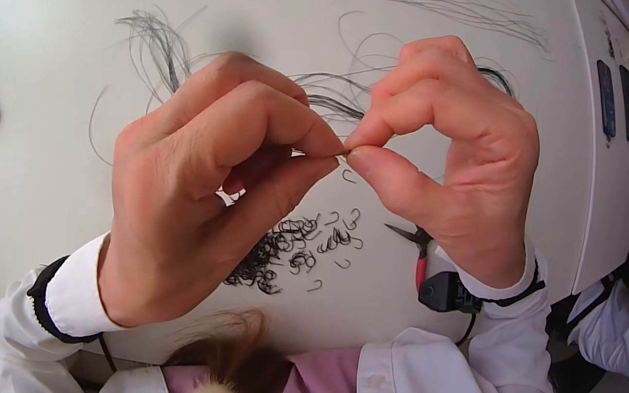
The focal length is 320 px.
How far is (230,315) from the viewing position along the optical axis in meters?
0.264

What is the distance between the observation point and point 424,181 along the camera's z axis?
0.372 feet

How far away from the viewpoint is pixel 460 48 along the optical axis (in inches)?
5.05

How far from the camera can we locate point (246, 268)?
0.854 ft

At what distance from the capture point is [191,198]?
0.084 meters

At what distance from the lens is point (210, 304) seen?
0.260 m

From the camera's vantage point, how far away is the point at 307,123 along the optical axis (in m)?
0.100

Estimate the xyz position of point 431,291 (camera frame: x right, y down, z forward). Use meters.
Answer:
(0.099, 0.080, 0.244)

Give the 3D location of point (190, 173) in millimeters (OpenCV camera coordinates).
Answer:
(-33, -6, 81)

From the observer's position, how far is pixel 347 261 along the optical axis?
28.5 centimetres

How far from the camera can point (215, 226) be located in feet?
0.344

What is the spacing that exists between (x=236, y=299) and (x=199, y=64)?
0.204 meters

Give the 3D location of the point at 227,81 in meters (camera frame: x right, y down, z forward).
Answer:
(-0.027, -0.037, 0.095)
